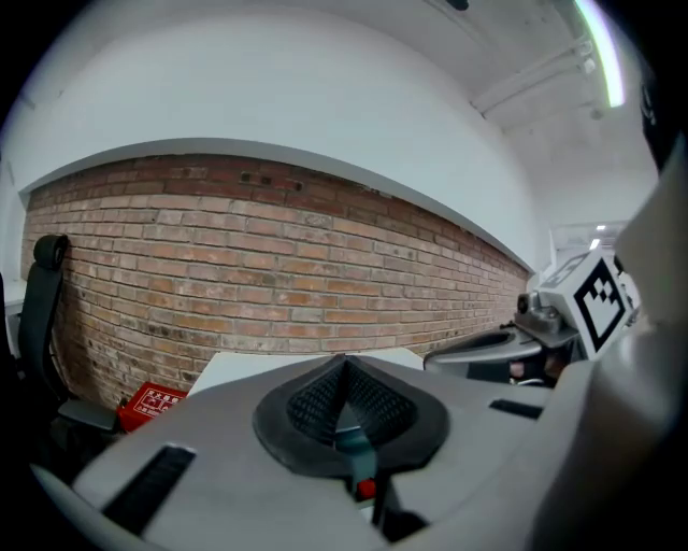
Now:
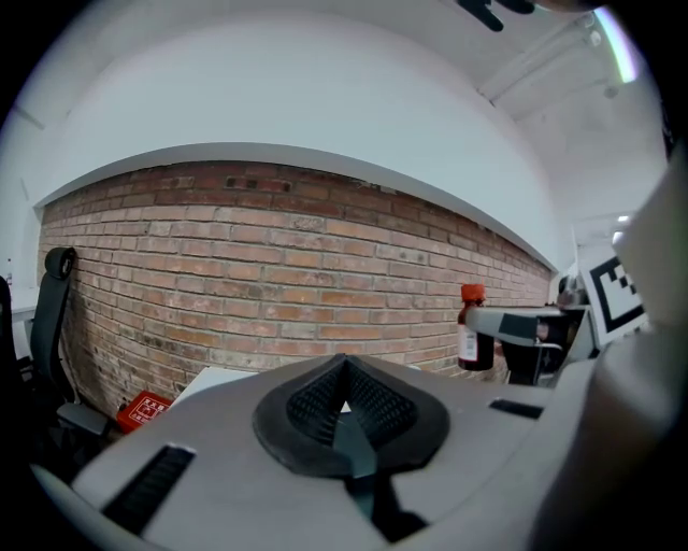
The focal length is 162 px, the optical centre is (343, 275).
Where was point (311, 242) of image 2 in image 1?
[319, 237]
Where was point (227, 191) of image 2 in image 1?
[242, 185]
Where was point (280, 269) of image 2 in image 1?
[292, 260]
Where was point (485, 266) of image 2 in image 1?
[465, 264]
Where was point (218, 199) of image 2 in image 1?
[233, 192]
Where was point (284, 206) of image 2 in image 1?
[296, 203]
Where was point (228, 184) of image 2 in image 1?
[243, 179]
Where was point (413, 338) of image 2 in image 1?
[403, 323]
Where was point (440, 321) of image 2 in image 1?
[425, 309]
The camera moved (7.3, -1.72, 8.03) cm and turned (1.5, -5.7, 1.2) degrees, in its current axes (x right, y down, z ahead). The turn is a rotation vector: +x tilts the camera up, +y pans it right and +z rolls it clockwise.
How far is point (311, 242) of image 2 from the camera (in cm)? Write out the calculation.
Match in image 1: (319, 237)
Lens distortion: small
Corrected for the turn = (319, 237) rotated by (-1.5, 5.7, -1.2) degrees = (335, 242)
Disparity in x = 335 - 311 = 24 px
Pixels from centre = 335 - 343 = -8 px
Depth = (focal length * move right - pixels from centre * move ahead) / disparity = (162 * 7.3 - (-8) * 8.03) / 24 = (1182.6 - (-64.24)) / 24 = 1246.84 / 24 = 52.0 cm
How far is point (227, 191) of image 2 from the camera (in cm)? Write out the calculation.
Match in image 1: (242, 185)
Lens distortion: too large to triangulate
Depth: about 43.4 cm
